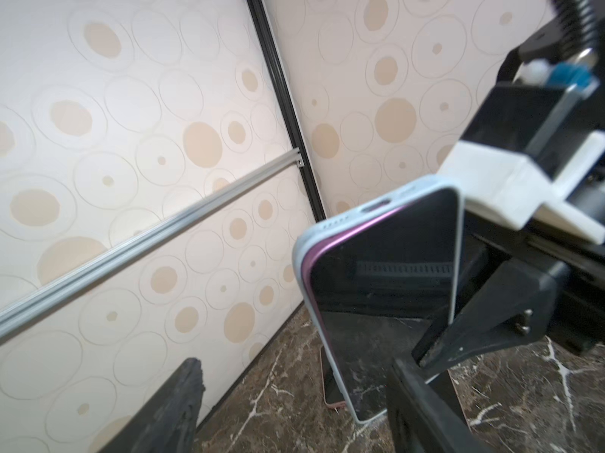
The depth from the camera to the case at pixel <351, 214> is 9.9 cm.
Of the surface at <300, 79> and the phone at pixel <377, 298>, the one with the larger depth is the surface at <300, 79>.
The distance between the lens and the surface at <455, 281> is 13.1 cm.
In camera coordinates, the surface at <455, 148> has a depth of 11.6 cm.
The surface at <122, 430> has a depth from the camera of 6.0 cm.
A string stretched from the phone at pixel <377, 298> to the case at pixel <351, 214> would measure 4.1 cm.
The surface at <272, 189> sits 80.4 cm from the camera.
